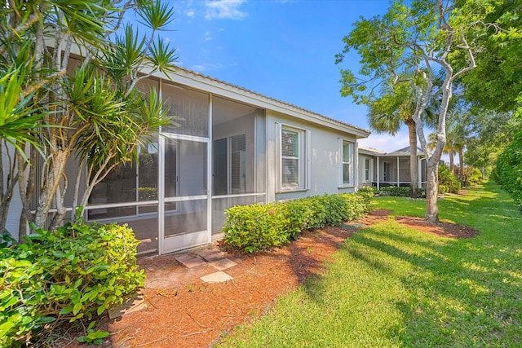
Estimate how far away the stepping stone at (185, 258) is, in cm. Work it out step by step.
Endpoints: (175, 257), (196, 257)
Real size ≈ 42.0 cm
Size in the image = 196 - 175 = 21 px
Focal length ≈ 230 px
Distance = focal length * real size / size in the image = 230 * 42.0 / 21 = 460.0 cm
